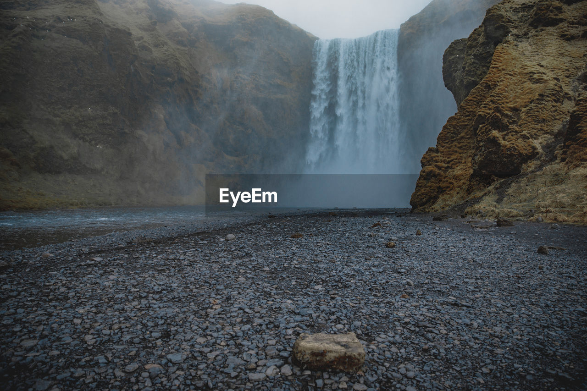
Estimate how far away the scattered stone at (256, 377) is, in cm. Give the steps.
Edge pixels: (248, 376), (266, 376)
True size ≈ 20.7 cm
Size in the image = 266 − 248 = 18 px
Focal length ≈ 290 px
Distance from the camera = focal length × true size ÷ size in the image = 290 × 20.7 ÷ 18 = 333.5 cm
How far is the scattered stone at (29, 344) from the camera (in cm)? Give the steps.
Edge pixels: (20, 344), (38, 341)
True size ≈ 24.5 cm
Size in the image = √((38 − 20)² + (344 − 341)²) = 18 px
Distance from the camera = focal length × true size ÷ size in the image = 290 × 24.5 ÷ 18 = 394.7 cm
